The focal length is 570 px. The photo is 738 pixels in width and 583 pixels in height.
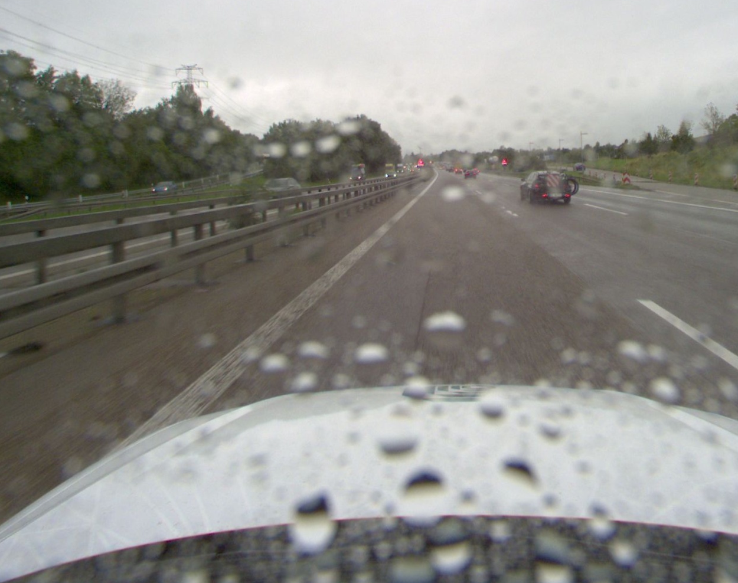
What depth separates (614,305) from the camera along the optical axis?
6167 mm

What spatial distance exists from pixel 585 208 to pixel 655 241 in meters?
9.78

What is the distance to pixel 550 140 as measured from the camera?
2177 cm

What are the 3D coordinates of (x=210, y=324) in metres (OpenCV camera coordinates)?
(-1.55, 0.29, 6.25)

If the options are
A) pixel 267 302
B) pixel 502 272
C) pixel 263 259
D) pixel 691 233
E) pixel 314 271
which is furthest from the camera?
pixel 691 233

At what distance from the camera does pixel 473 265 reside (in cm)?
908

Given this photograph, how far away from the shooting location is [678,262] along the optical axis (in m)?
8.73

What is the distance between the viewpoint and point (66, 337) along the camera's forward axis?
20.0ft

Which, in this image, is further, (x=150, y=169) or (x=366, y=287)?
(x=150, y=169)

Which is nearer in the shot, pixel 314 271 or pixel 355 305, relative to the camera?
pixel 355 305

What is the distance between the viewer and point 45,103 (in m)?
61.4

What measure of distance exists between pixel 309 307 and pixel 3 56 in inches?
2806

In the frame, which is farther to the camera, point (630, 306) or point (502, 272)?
point (502, 272)

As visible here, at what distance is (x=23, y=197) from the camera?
158ft

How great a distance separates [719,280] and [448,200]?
21928mm

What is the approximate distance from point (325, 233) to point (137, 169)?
72.4 m

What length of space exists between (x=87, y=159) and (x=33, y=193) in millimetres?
10006

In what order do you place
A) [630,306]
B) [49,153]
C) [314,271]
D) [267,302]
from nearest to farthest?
[630,306] → [267,302] → [314,271] → [49,153]

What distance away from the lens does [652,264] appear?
861cm

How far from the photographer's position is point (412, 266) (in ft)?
30.2

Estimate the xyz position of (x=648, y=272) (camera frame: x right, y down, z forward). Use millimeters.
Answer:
(4047, -226, 7945)

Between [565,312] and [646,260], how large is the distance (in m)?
3.80

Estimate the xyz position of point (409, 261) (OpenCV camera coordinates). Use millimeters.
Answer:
(729, -498, 9797)
